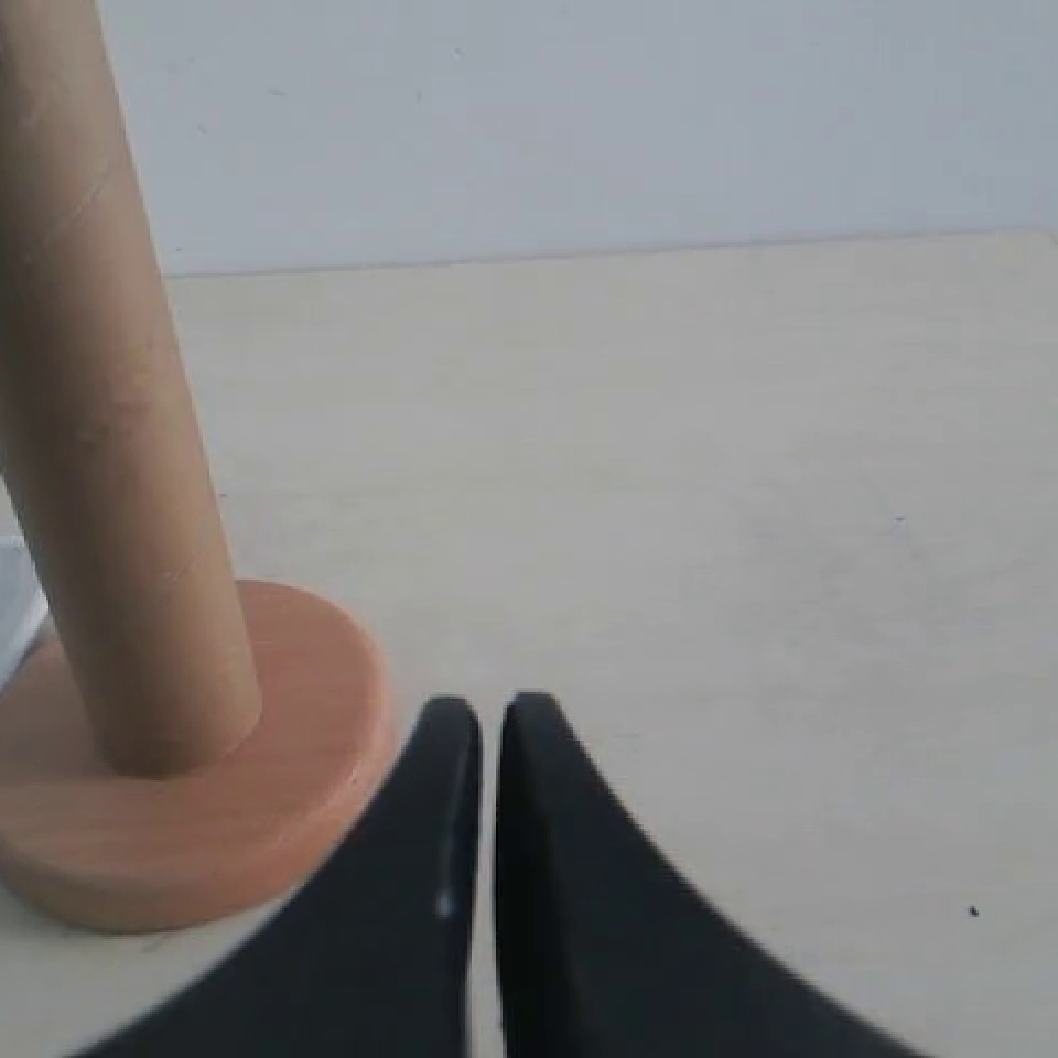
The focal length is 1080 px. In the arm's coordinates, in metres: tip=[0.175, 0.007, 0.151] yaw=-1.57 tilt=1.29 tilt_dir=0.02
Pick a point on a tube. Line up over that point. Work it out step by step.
Tube: at (73, 375)
Spot straight below the gripper: below the image
Error right in the image ~ -0.095 m
Error up in the image ~ 0.131 m
Image right, in the arm's axes = (cos(yaw), sin(yaw)) = (cos(-1.57), sin(-1.57)) = (0.001, -1.000)
Image up, in the arm's axes = (-sin(yaw), cos(yaw)) = (1.000, 0.001)
Move = error right * image right + error up * image up = -0.095 * (0.001, -1.000) + 0.131 * (1.000, 0.001) = (0.131, 0.095) m
New position = tip + move = (0.175, 0.007) + (0.131, 0.095) = (0.306, 0.102) m
Distance to move = sqrt(0.131**2 + 0.095**2) = 0.162 m
Lined up before moving (within 0.02 m)? 0.162 >= 0.02, so no
